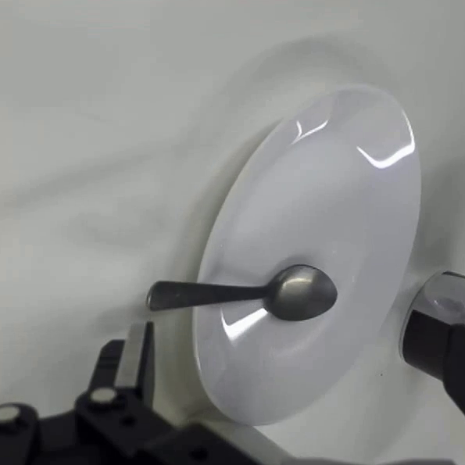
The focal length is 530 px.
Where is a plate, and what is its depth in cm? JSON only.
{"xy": [318, 202], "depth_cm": 29.0}
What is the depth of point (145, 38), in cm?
19.3
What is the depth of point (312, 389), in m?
0.34
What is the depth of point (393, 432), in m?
0.50
